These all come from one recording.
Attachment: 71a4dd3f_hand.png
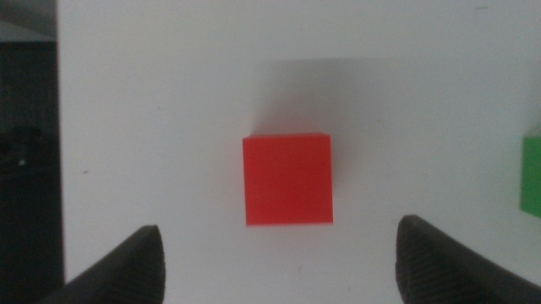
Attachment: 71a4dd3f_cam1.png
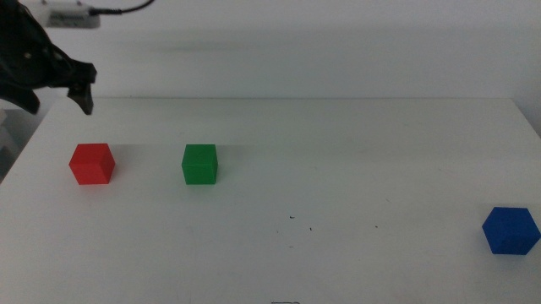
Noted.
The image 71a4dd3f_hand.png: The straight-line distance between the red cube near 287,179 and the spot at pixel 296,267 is 3.3 in.
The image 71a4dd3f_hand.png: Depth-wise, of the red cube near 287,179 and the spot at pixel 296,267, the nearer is the red cube near 287,179.
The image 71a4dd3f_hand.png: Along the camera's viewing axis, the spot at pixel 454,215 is 10.0 in out.
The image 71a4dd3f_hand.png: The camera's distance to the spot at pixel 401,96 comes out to 9.9 in.
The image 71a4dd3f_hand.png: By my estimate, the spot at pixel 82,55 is 10.2 in from the camera.
